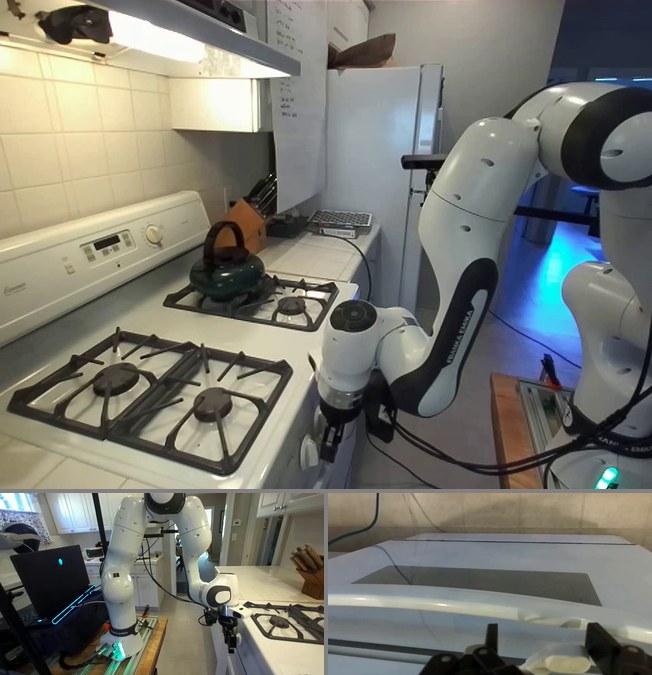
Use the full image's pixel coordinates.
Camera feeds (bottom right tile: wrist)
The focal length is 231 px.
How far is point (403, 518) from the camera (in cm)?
101.2
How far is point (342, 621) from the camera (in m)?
0.28
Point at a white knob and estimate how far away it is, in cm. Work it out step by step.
Pixel: (567, 664)
Endpoints: (523, 663), (588, 656)
Size in pixels = √((588 − 523)² + (663 − 656)²) = 65 px
Physical size ≈ 4.8 cm
Distance = focal length × physical size / size in pixels = 231 × 4.8 / 65 = 17.1 cm
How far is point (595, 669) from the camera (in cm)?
19.8
